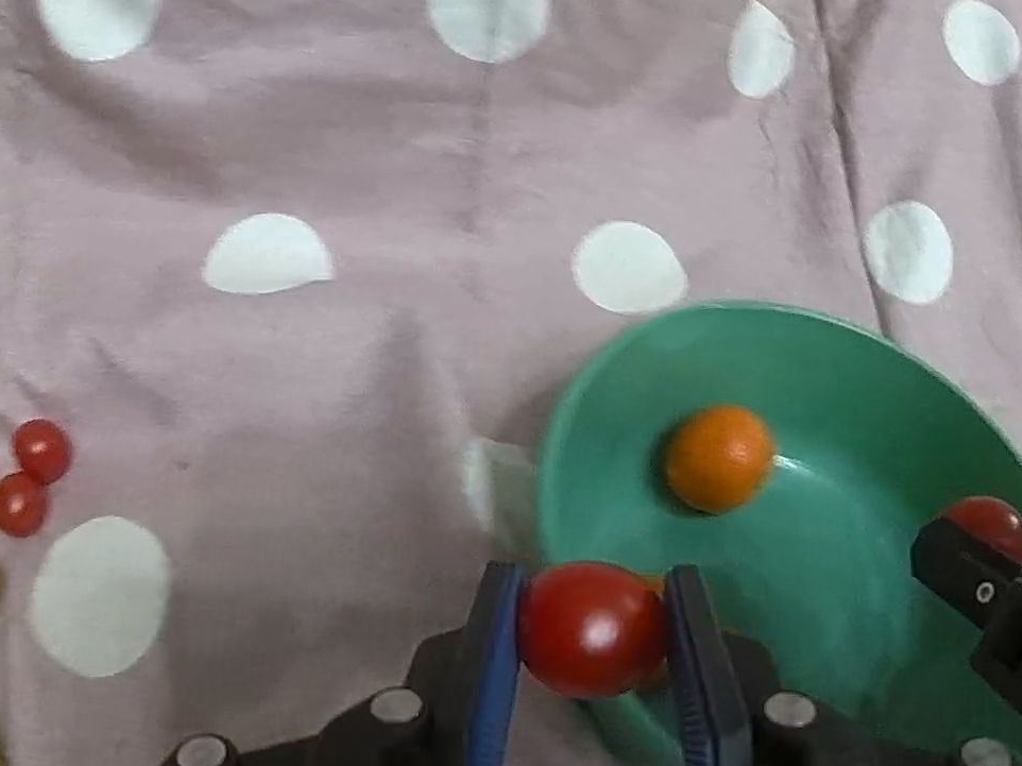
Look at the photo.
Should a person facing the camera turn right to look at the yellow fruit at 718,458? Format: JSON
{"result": "no"}

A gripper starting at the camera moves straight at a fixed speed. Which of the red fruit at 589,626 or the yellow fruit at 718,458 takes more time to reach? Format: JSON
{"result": "the yellow fruit"}

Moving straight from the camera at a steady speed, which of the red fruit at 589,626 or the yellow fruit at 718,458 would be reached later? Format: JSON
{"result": "the yellow fruit"}

